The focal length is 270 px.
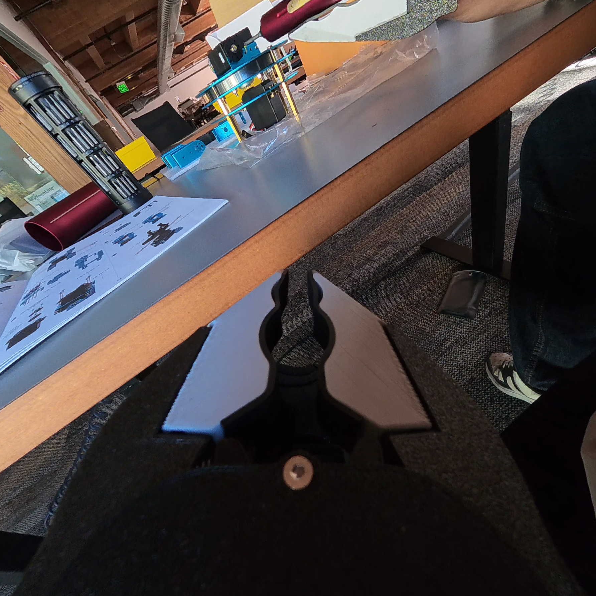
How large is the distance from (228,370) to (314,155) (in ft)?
0.644

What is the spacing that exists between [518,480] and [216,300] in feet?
0.497

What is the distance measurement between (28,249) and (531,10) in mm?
711

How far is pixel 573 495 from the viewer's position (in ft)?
0.638

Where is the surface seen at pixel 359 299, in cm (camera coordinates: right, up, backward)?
(26.8, -0.7, -116.3)

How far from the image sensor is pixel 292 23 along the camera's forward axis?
0.767ft

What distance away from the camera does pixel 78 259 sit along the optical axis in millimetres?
314

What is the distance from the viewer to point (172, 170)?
56.6 centimetres

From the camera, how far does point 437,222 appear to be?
1.283 metres

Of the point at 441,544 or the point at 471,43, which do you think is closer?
the point at 441,544

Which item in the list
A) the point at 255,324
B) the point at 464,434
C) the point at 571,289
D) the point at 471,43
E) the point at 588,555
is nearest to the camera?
the point at 464,434

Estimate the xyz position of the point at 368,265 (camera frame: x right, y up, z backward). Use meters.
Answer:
(0.339, 0.154, -1.285)

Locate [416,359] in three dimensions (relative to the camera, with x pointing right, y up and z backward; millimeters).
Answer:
(36, -19, -81)

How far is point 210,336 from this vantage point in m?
0.090

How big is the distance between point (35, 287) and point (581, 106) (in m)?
0.641

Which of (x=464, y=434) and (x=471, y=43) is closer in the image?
(x=464, y=434)

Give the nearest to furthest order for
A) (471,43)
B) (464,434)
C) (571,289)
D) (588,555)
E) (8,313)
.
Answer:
(464,434) < (588,555) < (471,43) < (8,313) < (571,289)

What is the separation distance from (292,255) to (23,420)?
17.7 centimetres

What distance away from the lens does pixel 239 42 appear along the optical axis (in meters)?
0.282

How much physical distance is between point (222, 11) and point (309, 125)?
4.449 ft

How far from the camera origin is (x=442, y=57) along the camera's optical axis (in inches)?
10.11

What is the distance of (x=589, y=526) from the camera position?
0.574ft
